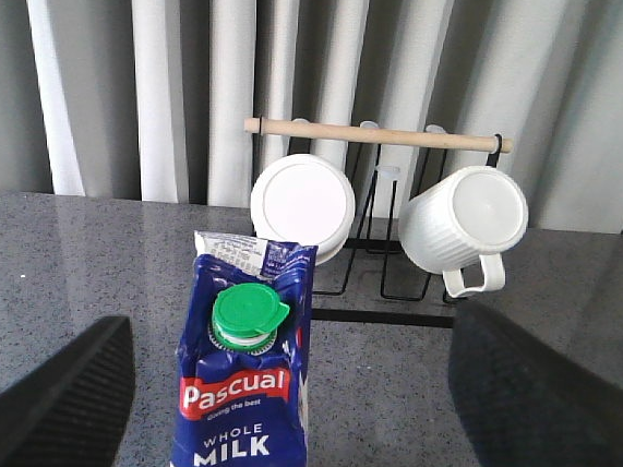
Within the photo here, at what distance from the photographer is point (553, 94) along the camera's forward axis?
621 mm

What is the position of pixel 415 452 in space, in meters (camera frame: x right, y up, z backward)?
(0.078, -0.164, -0.415)

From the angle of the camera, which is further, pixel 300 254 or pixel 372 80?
pixel 372 80

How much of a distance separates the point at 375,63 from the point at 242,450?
18.43 inches

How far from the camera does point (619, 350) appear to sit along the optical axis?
21.52 inches

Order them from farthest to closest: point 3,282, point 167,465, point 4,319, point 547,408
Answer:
point 3,282 → point 4,319 → point 167,465 → point 547,408

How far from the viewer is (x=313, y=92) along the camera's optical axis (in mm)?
615

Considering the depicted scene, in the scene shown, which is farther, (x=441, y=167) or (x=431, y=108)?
(x=431, y=108)

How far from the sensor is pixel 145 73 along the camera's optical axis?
586 mm

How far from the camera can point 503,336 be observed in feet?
0.298

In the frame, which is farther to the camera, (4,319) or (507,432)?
(4,319)

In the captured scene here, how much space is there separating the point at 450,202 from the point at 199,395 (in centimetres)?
27.4

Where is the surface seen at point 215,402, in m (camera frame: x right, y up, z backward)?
(-0.042, -0.073, -0.237)

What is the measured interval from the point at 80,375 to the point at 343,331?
1.452 ft

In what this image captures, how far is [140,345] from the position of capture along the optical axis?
474mm

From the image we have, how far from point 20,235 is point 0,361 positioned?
0.620ft

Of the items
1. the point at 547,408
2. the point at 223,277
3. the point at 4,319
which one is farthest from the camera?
the point at 4,319

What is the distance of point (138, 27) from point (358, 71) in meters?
0.241

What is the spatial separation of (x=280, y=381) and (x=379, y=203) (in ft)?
1.371

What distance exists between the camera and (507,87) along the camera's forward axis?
0.602 m

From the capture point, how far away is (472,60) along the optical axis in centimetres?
61.0

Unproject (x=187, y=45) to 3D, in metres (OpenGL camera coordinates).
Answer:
(-0.138, 0.209, -0.586)

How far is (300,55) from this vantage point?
1.913ft
